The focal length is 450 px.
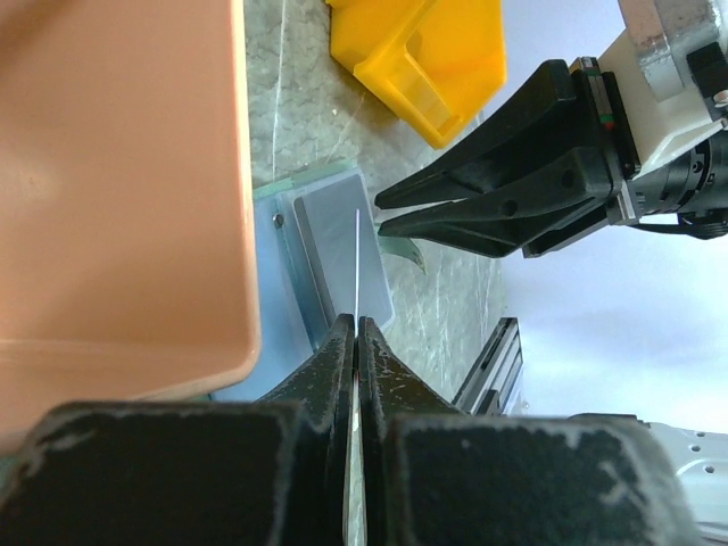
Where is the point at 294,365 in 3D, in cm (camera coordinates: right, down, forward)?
(-3.2, 4.1, 20.4)

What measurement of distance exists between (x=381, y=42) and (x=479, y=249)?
0.418 ft

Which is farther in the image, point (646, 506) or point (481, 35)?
point (481, 35)

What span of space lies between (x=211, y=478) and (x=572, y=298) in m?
0.684

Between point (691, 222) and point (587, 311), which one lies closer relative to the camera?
point (691, 222)

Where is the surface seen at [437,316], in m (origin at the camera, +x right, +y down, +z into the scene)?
(0.065, 0.036, 0.388)

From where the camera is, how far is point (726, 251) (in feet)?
1.769

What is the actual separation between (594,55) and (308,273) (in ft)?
1.772

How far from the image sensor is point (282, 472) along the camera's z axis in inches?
1.38

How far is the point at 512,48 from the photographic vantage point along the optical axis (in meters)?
0.591

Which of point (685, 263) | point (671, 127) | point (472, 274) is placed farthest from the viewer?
point (685, 263)

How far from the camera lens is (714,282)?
0.553 metres

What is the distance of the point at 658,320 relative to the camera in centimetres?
59.5

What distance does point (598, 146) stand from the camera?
0.190 meters

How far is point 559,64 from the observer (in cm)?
19.7

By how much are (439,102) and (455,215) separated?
103 millimetres

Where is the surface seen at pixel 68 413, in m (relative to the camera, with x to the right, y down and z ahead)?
(-0.025, 0.012, 0.037)

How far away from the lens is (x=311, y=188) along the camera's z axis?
20.6 cm

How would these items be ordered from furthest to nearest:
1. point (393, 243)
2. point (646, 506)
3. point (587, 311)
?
point (587, 311) → point (393, 243) → point (646, 506)

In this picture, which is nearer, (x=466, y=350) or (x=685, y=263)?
(x=466, y=350)

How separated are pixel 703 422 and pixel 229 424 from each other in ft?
2.506

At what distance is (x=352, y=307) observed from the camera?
230mm

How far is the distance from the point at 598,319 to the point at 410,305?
1.387 feet
